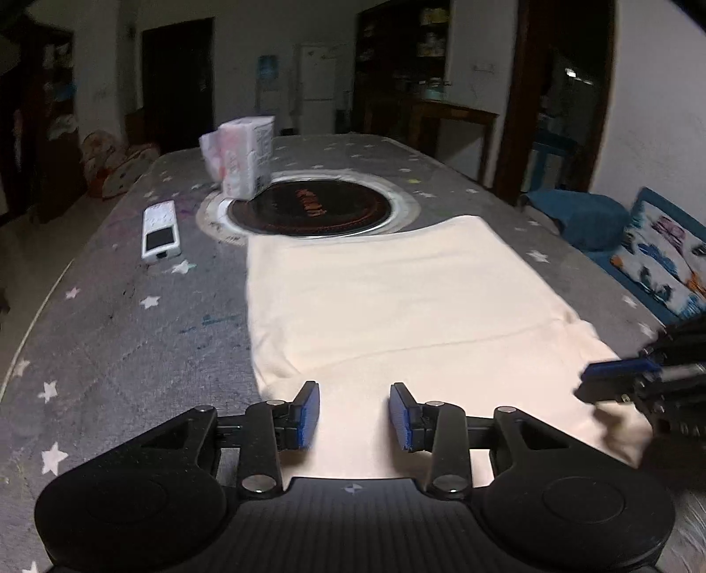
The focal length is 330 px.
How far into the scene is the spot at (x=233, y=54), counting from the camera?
10.5 ft
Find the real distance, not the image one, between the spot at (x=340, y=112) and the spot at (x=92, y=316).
15.3 ft
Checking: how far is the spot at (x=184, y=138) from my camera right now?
11.8 ft
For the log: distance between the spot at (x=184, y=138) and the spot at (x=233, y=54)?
4.5 ft
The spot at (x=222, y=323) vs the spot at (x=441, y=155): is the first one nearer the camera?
yep
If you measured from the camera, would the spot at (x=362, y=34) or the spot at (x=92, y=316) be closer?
the spot at (x=92, y=316)
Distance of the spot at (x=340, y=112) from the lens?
13.0 ft
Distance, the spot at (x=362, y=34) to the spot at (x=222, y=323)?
16.6 ft
